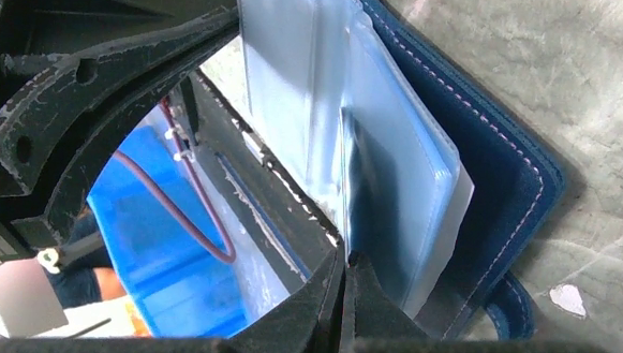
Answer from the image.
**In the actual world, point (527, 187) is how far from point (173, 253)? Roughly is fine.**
That's roughly 48 centimetres.

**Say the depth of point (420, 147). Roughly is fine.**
I'd say 11 centimetres.

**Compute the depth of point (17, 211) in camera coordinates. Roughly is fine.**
15 centimetres.

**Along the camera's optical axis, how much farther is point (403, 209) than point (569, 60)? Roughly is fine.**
About 4 centimetres further away.

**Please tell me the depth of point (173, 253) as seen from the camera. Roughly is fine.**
Roughly 53 centimetres.

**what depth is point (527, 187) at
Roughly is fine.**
Estimated at 10 centimetres.

